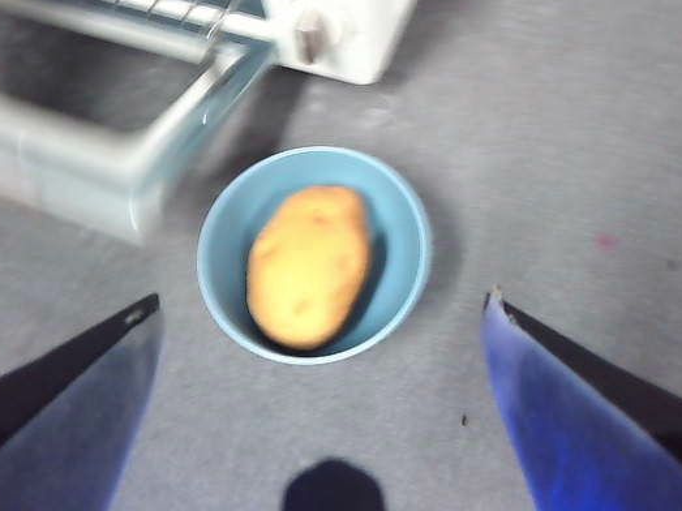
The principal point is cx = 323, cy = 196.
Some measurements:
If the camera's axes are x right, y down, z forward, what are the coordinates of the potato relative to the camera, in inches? (-0.3, 1.1, 12.0)
